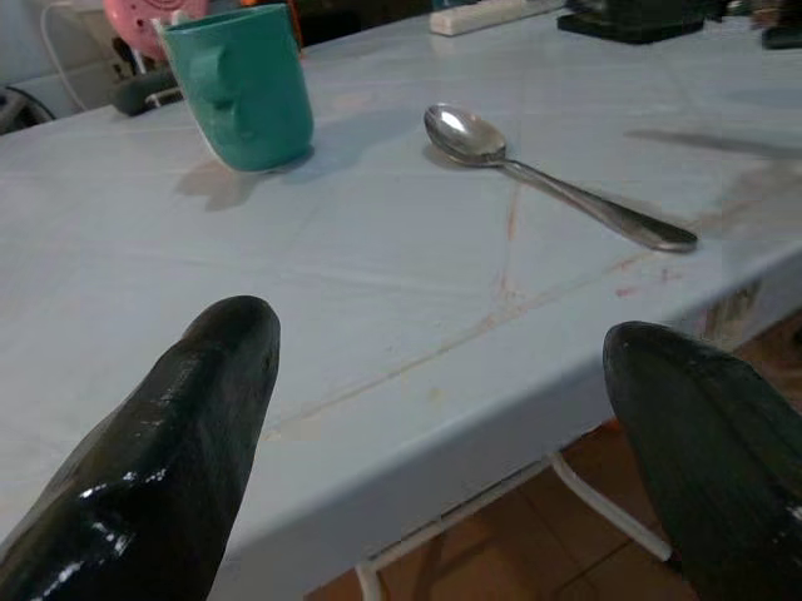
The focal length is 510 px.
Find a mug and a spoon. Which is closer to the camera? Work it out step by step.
Mug: at (246, 83), depth ≈ 30.2 cm
Spoon: at (550, 187), depth ≈ 26.5 cm
Compare the depths: 26.5 < 30.2
Closer to the camera: spoon
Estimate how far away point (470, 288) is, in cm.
20.8
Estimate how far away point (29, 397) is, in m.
0.199
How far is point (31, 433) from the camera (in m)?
0.183
